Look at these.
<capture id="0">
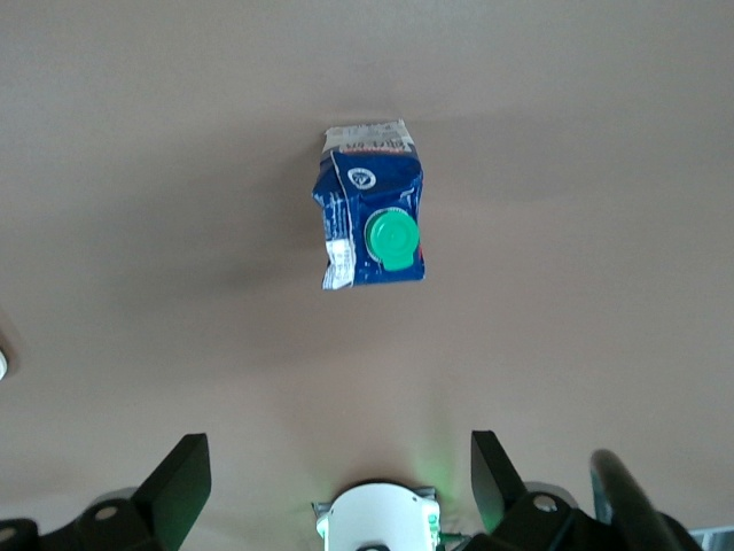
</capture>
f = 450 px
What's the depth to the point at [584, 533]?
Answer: The image puts the point at [584, 533] at a depth of 3.9 in.
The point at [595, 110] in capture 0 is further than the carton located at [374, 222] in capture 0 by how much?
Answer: Along the viewing axis, the point at [595, 110] in capture 0 lies beyond the carton located at [374, 222] in capture 0 by 6.4 in.
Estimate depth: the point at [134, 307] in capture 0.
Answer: In camera coordinates, the point at [134, 307] in capture 0 has a depth of 20.1 in.
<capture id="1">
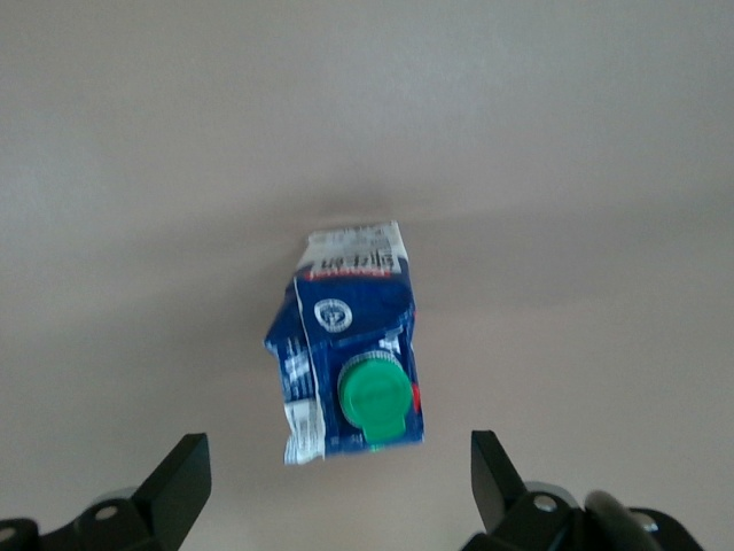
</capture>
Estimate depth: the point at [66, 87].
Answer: The depth of the point at [66, 87] is 13.4 in.
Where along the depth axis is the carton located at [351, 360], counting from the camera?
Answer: The carton located at [351, 360] lies at roughly 7.7 in from the camera.
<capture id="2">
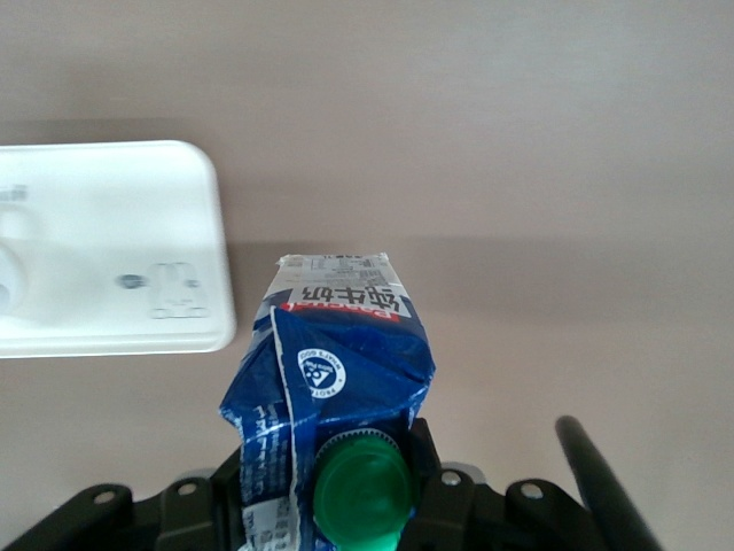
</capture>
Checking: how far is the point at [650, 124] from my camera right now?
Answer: The point at [650, 124] sits 16.3 in from the camera.
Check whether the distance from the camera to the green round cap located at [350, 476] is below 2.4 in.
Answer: No.
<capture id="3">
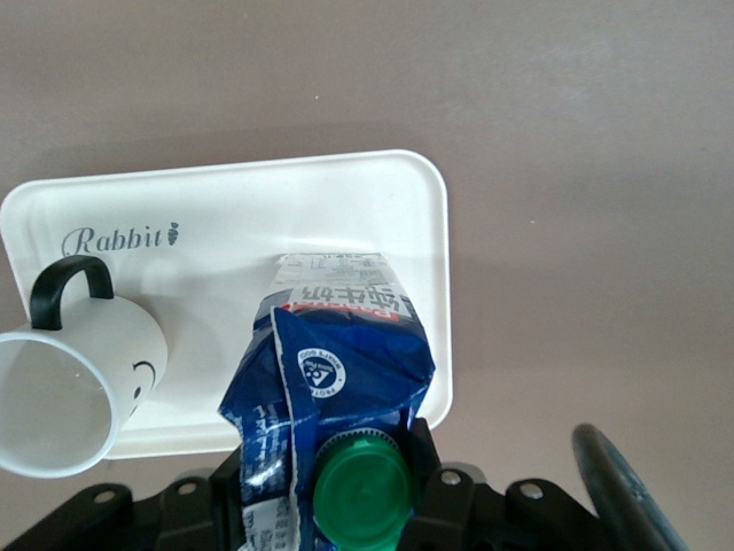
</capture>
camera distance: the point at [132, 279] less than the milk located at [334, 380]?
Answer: No.
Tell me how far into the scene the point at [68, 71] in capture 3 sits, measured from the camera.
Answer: Along the camera's viewing axis, the point at [68, 71] in capture 3 is 11.2 in out.
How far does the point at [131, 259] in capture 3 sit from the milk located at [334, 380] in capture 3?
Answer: Taking depth into account, the milk located at [334, 380] in capture 3 and the point at [131, 259] in capture 3 are 9.5 in apart.
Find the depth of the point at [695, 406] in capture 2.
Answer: The image puts the point at [695, 406] in capture 2 at a depth of 20.4 in.
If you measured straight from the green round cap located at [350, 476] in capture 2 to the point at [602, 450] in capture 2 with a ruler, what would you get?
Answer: Going straight from the green round cap located at [350, 476] in capture 2 to the point at [602, 450] in capture 2 covers 20.8 in.
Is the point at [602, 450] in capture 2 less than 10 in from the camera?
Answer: No.
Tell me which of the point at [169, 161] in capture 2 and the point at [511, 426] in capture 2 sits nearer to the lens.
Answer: The nearer to the camera, of the point at [169, 161] in capture 2 and the point at [511, 426] in capture 2, is the point at [169, 161] in capture 2.
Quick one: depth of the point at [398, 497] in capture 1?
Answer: From the lens, the point at [398, 497] in capture 1 is about 17.9 in away.
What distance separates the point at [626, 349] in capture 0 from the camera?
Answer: Looking through the camera, the point at [626, 349] in capture 0 is about 21.8 in away.
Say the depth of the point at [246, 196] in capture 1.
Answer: The point at [246, 196] in capture 1 has a depth from the camera of 14.4 in.
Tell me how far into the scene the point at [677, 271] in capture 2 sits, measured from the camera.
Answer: The scene depth at the point at [677, 271] in capture 2 is 18.2 in.
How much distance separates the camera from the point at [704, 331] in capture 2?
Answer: The estimated depth of the point at [704, 331] in capture 2 from the camera is 19.1 in.
